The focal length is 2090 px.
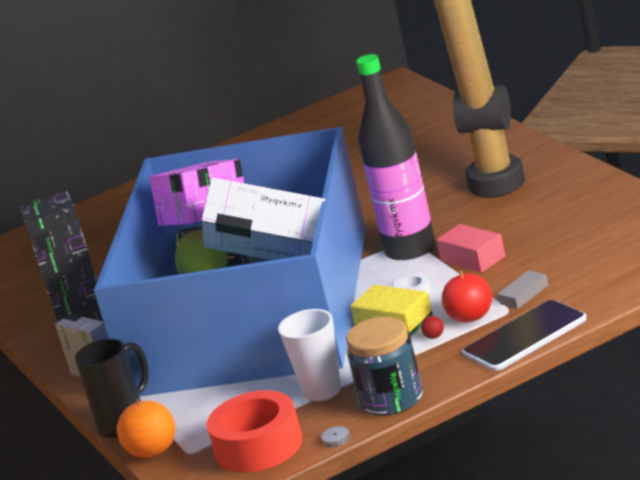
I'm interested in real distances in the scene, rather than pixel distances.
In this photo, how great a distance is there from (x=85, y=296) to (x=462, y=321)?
1.817 feet

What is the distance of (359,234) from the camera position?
10.035 ft

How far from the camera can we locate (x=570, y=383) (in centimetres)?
402.0

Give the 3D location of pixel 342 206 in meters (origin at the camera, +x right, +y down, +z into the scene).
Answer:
(0.032, -0.047, 2.952)

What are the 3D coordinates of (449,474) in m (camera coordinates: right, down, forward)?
(0.238, 0.430, 3.834)

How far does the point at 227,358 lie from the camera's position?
2.781 meters

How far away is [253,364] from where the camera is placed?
2782 mm

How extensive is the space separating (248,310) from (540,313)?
38.7 centimetres

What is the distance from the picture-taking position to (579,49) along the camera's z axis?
5458 mm

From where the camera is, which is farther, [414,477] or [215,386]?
[414,477]

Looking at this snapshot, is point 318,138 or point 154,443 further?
point 318,138

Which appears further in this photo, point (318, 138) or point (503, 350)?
point (318, 138)

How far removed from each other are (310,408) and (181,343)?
204 mm

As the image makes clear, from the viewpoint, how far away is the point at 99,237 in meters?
3.308

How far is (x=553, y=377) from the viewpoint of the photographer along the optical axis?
4.053 m

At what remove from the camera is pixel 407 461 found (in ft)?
12.807

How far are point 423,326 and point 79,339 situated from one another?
47.6 centimetres

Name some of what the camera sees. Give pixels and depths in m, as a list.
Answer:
- sponge (393, 305): 2.814 m
- box (259, 220): 2.825 m
